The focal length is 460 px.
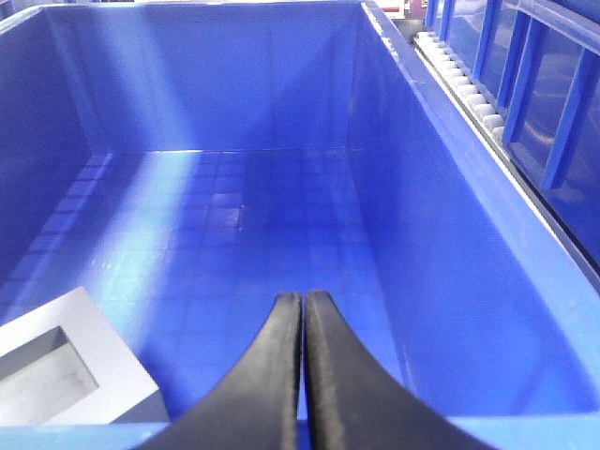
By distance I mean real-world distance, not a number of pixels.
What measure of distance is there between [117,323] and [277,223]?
0.552 feet

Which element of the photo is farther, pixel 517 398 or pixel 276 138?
pixel 276 138

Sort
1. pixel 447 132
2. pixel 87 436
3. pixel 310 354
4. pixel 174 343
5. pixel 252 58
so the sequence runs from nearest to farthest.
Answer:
pixel 310 354, pixel 87 436, pixel 447 132, pixel 174 343, pixel 252 58

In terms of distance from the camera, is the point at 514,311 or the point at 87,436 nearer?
the point at 87,436

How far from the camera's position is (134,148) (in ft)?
1.853

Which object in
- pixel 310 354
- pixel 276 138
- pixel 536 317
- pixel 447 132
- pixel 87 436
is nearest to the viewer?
pixel 310 354

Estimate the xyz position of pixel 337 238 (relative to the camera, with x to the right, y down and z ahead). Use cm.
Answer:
(3.5, 2.6, 42.8)

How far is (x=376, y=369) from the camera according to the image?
3.12 inches

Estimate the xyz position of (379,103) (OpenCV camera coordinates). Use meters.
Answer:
(0.066, -0.088, 0.385)

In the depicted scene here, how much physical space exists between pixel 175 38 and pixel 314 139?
0.189 meters

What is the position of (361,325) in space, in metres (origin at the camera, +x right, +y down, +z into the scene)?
(0.046, 0.085, 0.342)

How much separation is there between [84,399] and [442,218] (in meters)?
0.199

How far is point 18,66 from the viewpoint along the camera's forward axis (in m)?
0.419

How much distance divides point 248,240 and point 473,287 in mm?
257

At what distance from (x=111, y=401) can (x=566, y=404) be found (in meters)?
0.195

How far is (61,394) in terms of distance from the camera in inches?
9.12

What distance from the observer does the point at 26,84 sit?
432mm

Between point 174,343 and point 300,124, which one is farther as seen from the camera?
point 300,124

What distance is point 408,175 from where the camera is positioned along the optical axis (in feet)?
0.990

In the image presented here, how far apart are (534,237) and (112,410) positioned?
20.2 centimetres

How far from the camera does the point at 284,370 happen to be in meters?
0.080

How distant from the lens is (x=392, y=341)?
1.078 ft

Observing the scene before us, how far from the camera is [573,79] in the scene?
0.410m
